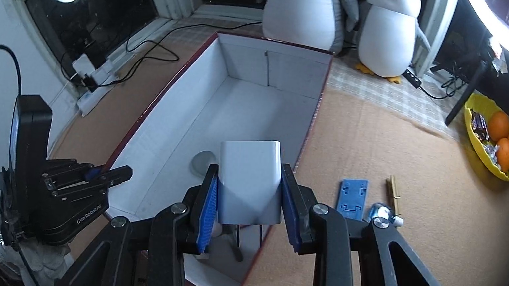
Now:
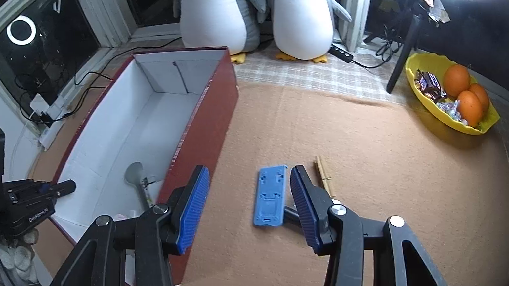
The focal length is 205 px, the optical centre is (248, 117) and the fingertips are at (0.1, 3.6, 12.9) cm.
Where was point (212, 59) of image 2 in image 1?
[313, 60]
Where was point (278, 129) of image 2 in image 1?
[358, 142]
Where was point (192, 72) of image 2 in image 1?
[282, 67]
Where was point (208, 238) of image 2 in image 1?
[283, 242]
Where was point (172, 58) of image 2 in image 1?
[264, 47]
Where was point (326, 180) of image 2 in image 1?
[396, 199]
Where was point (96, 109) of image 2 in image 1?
[170, 87]
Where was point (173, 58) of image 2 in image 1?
[265, 47]
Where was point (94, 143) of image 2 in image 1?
[161, 124]
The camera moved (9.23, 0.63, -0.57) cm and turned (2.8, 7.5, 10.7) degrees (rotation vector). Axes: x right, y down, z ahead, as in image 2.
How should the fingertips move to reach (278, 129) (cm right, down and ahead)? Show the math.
Match in image 1: (358, 142)
Lens distortion: too large to triangulate
Depth ~ 30.2 cm
Right of the camera = (x - centre x) * depth / focal length = (278 - 248) * 30.2 / 205 = 4.4 cm
Down from the camera = (y - centre y) * depth / focal length = (129 - 117) * 30.2 / 205 = 1.8 cm
From the fingertips = (right, down, depth) - fingertips = (4.4, 1.8, 30.2) - (0.1, 3.6, 12.9) = (4.3, -1.8, 17.3) cm
Between the fingers? no
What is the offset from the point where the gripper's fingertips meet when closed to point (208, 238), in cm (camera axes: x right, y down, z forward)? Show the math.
Match in image 1: (283, 242)
Lens distortion: too large to triangulate
Depth ~ 21.5 cm
Right of the camera ~ -5.0 cm
Down from the camera ~ 14.7 cm
From the fingertips = (right, down, depth) - fingertips = (-5.0, 14.7, 21.5) - (0.1, 3.6, 12.9) = (-5.1, 11.1, 8.6) cm
Between the fingers? no
